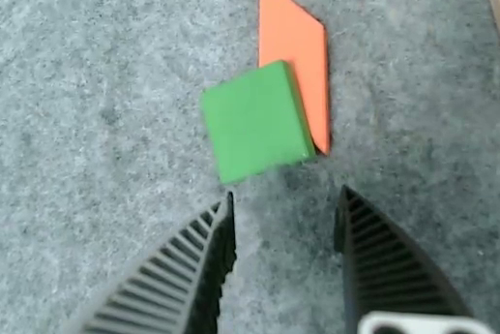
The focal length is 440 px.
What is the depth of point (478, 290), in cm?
13.1
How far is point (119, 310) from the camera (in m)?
0.083
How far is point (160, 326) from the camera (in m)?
0.079
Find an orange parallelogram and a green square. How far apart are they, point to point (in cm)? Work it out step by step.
Orange parallelogram: pixel (291, 36), depth ≈ 16.1 cm
Green square: pixel (258, 133), depth ≈ 15.0 cm
Gap across the image ≈ 3.8 cm
Depth gap = 16.1 - 15.0 = 1.1 cm
Straight-line distance = √(gap across the image² + depth gap²) = √(3.8² + 1.1²) = 4.0 cm
